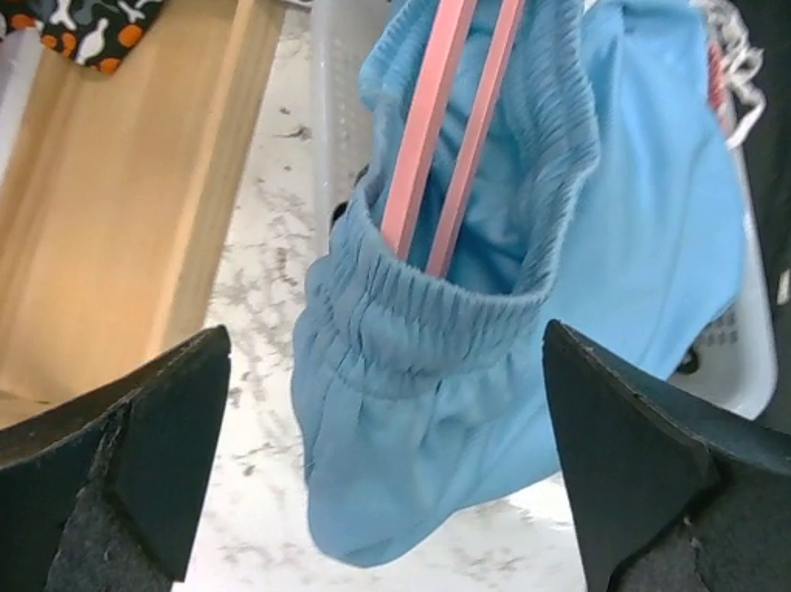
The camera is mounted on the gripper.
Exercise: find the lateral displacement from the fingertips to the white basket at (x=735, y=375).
Right by 19.5 cm.
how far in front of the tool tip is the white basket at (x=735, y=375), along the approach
Approximately 8.6 cm.
